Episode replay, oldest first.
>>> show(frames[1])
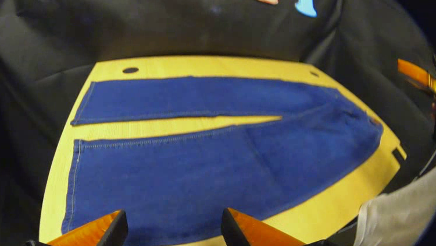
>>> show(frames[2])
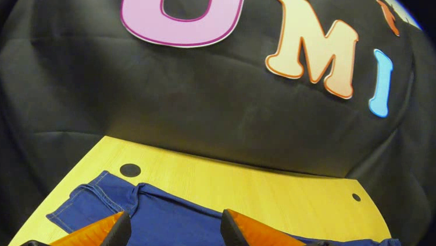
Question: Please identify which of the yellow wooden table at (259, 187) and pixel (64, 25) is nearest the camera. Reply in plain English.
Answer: Comparing how far the yellow wooden table at (259, 187) and pixel (64, 25) are from the camera, the nearer is pixel (64, 25).

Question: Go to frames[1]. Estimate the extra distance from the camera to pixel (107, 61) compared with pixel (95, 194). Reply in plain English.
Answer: The depth gap between pixel (95, 194) and the farther pixel (107, 61) is 38.6 cm.

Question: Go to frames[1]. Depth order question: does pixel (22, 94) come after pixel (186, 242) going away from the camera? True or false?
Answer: True.

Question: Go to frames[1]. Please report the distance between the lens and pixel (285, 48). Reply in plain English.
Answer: Relative to the camera, pixel (285, 48) sits at a depth of 81.3 cm.

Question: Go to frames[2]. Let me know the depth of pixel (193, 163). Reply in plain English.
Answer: The distance from the camera to pixel (193, 163) is 52.4 cm.

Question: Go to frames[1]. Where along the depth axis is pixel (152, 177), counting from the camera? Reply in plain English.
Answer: The camera sees pixel (152, 177) at a depth of 21.9 cm.

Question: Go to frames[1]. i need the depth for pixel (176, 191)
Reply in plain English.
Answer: Relative to the camera, pixel (176, 191) sits at a depth of 21.0 cm.

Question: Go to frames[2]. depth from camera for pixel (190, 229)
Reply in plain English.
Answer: The distance from the camera to pixel (190, 229) is 29.8 cm.

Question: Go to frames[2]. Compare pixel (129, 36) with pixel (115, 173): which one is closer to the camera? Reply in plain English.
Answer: Looking at pixel (129, 36) and pixel (115, 173), what sits nearer the lens is pixel (129, 36).

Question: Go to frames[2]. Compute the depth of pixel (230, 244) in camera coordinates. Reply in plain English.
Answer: In camera coordinates, pixel (230, 244) has a depth of 11.0 cm.

